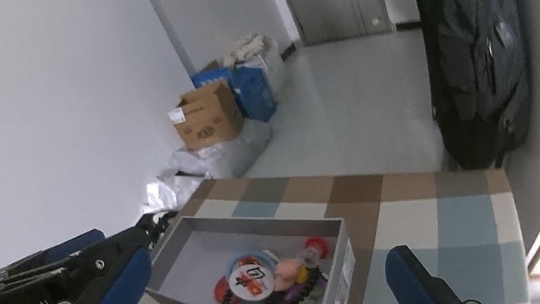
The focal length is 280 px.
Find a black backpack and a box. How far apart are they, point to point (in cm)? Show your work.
Black backpack: pixel (473, 42), depth ≈ 27.7 cm
Box: pixel (207, 116), depth ≈ 115.4 cm
Gap in the image plane ≈ 53.4 cm
Depth gap = 115.4 − 27.7 = 87.7 cm
Straight-line distance = √(gap in the image plane² + depth gap²) = √(53.4² + 87.7²) = 102.7 cm
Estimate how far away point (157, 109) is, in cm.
119.1
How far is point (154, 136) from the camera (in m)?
1.179
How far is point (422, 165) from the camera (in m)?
0.847
